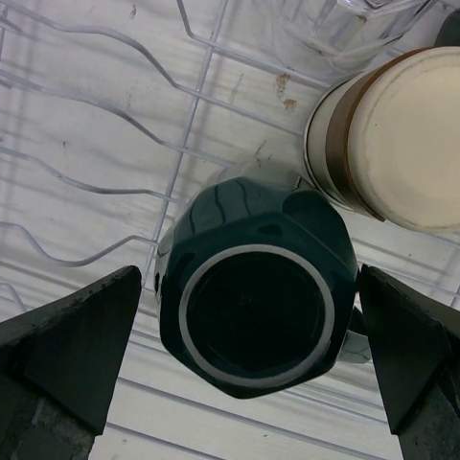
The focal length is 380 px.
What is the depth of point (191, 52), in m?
0.216
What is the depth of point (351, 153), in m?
0.132
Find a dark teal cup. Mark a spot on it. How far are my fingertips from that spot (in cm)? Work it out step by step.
Where the fingertips would meet: at (246, 294), depth ≈ 14.8 cm
Dark teal cup: at (256, 321), depth ≈ 11.2 cm
Forward = object depth − fingertip depth = 11.2 − 14.8 = -3.6 cm
Right of the fingertips ≈ 0.5 cm
Down from the fingertips ≈ 0.2 cm
Straight-line distance = √(forward² + right² + down²) = √((-3.6)² + 0.5² + 0.2²) = 3.6 cm
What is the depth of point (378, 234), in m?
0.241
